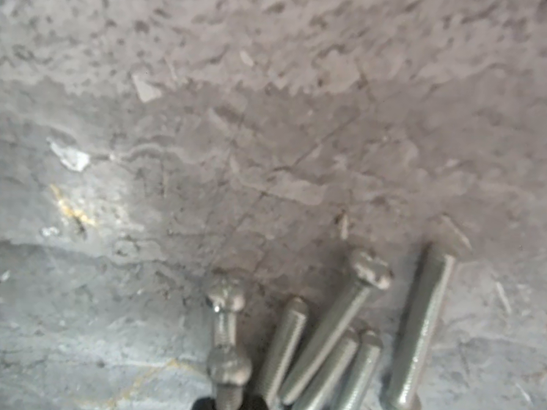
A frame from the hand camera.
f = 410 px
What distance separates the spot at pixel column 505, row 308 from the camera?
roughly 100 mm
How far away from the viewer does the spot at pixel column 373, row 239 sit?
roughly 88 mm
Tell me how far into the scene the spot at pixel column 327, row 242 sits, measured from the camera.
roughly 88 mm
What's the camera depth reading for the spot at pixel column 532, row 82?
roughly 75 mm
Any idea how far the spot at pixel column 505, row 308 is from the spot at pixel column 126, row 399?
roughly 95 mm
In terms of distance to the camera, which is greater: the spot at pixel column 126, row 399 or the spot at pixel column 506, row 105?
the spot at pixel column 126, row 399
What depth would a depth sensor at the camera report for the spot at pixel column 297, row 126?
roughly 75 mm
